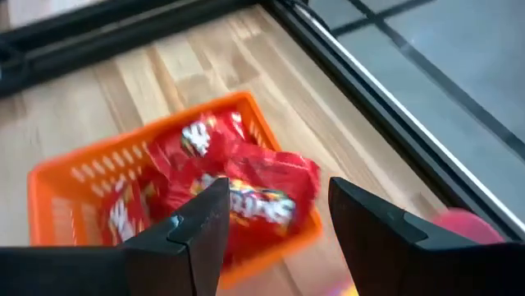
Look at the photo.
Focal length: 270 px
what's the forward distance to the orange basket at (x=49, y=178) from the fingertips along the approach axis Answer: 2 inches.
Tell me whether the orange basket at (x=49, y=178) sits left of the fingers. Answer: Yes.
